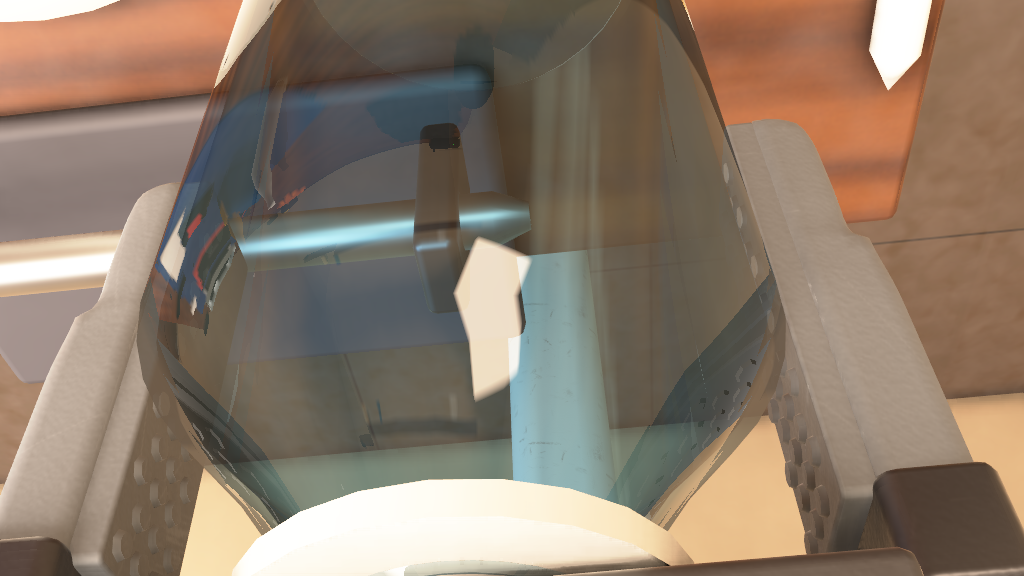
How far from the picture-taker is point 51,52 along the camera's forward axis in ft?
1.019

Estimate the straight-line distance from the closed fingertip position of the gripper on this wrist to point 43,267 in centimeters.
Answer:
18.6

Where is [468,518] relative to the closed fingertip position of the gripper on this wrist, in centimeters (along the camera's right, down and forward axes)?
(0.2, 2.8, -6.4)

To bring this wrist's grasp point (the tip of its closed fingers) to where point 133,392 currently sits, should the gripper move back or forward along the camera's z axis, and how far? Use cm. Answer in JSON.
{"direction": "back", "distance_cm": 2.9}

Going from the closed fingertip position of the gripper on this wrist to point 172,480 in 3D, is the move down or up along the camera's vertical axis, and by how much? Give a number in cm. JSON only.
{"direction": "down", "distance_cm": 3.3}

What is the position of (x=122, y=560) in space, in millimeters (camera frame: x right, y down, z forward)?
(-37, 26, 91)

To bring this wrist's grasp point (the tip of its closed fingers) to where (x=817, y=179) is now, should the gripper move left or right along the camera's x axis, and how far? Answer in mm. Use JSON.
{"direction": "right", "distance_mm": 41}

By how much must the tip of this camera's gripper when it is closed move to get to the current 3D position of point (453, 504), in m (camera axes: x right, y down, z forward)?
(0.001, 0.027, -0.063)

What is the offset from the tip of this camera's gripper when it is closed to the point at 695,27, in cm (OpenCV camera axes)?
(6.5, -7.3, 18.1)

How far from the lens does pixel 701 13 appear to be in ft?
1.009

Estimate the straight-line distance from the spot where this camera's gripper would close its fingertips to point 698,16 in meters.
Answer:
0.205

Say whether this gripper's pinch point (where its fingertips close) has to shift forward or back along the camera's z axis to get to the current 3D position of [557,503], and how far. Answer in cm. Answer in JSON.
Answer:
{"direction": "back", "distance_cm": 6.2}

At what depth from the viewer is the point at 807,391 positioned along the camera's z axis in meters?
0.092

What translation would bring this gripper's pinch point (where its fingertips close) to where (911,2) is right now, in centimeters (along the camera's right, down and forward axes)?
(12.6, -7.4, 15.9)

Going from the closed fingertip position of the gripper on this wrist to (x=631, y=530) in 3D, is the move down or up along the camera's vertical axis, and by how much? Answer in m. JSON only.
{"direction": "down", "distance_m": 0.030}

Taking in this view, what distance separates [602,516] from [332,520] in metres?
0.019

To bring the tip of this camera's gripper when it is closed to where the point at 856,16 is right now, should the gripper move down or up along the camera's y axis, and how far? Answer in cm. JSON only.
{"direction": "up", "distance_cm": 7.6}

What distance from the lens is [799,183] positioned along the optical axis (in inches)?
4.38
